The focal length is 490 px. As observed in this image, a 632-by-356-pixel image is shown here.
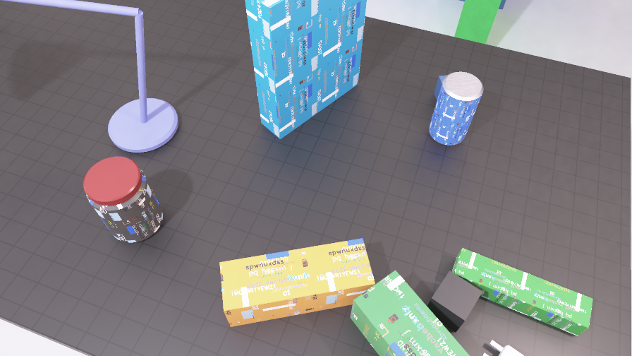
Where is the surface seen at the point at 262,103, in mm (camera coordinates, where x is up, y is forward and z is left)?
(130, 847, 94)

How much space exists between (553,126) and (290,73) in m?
0.502

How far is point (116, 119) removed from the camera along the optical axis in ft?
2.892

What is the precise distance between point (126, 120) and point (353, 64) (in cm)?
42.5

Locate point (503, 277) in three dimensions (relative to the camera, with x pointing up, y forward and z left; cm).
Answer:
(-14.1, 69.2, -26.8)

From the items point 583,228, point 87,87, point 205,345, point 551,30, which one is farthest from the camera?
point 551,30

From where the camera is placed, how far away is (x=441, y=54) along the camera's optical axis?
1010 millimetres

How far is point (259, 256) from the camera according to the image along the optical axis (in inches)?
26.55

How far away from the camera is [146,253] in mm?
749

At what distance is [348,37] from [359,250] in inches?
14.73

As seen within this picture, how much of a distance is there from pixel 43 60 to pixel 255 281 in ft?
2.291

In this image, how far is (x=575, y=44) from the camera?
2.444 meters

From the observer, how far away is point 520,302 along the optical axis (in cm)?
67.8

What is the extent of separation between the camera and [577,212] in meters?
0.795

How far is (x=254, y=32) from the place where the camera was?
28.23 inches

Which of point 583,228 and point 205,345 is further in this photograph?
point 583,228

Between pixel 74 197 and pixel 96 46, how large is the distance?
0.379 metres

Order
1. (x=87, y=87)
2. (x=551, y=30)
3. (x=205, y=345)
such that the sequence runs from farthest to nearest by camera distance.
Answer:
(x=551, y=30) → (x=87, y=87) → (x=205, y=345)

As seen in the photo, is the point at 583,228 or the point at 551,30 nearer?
the point at 583,228

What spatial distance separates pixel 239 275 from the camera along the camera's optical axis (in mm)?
659

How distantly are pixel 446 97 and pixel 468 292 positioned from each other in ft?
1.029

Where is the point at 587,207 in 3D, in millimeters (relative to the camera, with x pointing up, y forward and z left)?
(-48, 801, -447)
